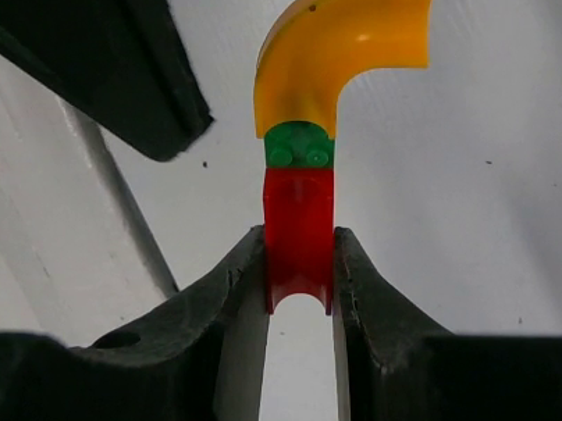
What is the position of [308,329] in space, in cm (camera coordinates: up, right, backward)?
(-1.7, 0.4, -8.1)

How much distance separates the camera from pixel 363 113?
0.933 ft

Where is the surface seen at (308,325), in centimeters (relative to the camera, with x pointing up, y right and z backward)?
(-1.7, 0.4, -8.3)

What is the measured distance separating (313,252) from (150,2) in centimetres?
7.5

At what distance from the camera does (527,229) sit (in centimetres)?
26.7

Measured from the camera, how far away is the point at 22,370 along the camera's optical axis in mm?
35

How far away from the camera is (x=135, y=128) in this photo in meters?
0.069

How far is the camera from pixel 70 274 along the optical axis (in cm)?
40.2

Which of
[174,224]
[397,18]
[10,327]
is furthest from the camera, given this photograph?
[10,327]

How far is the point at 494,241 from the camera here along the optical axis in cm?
27.5

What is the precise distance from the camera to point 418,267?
0.297m

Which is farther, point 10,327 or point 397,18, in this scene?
point 10,327

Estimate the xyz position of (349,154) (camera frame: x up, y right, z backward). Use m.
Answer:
(0.030, 0.038, -0.294)

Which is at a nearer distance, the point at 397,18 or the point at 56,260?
the point at 397,18

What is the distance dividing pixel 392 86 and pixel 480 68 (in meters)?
0.044

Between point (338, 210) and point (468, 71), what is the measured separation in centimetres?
10.2

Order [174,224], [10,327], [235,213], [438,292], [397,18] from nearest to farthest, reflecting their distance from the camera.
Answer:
[397,18], [438,292], [235,213], [174,224], [10,327]

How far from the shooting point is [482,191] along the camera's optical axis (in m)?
0.271

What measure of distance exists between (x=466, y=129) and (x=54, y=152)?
26.7 cm

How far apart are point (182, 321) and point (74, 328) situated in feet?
1.194

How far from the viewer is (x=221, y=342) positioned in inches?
3.05
